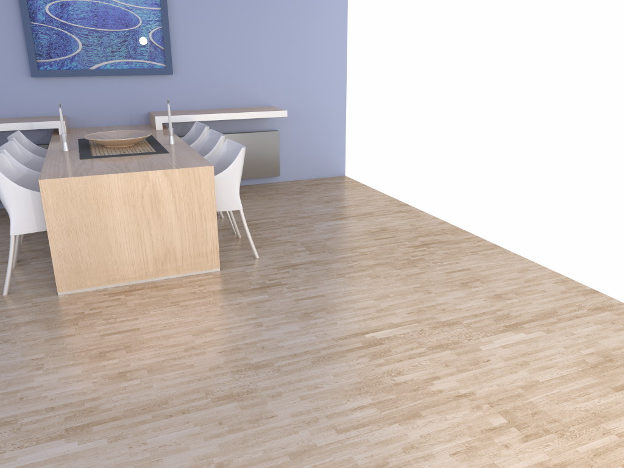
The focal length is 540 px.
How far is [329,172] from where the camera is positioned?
6.35 m

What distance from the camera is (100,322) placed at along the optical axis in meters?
2.96

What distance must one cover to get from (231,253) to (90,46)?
8.39ft

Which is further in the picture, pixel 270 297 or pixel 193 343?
pixel 270 297

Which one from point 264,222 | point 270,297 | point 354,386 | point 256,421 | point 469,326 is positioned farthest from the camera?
point 264,222

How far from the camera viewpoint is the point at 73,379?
8.01 feet

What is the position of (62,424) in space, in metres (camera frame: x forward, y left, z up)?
(2.15, 0.99, -0.76)

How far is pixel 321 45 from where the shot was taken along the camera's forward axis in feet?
19.2

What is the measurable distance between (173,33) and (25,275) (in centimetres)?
285

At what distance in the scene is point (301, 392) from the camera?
2.34m

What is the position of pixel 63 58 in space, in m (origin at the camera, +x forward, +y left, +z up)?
(4.91, 2.26, 1.59)

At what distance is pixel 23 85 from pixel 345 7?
10.9 ft

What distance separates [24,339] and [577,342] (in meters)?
2.83

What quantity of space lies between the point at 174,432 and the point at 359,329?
3.71ft

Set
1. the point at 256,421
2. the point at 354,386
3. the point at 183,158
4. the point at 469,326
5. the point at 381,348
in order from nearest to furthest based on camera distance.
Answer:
the point at 256,421
the point at 354,386
the point at 381,348
the point at 469,326
the point at 183,158

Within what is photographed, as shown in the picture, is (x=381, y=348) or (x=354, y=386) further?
(x=381, y=348)

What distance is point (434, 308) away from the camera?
3.11m

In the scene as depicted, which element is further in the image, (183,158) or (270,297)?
(183,158)

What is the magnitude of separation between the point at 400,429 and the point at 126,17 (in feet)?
14.8

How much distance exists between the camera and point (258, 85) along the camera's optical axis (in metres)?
5.73

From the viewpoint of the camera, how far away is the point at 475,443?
2032 mm

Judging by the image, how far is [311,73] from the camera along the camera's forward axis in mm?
5913

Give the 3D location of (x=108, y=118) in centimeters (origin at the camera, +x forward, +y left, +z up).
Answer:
(527, 198, 113)
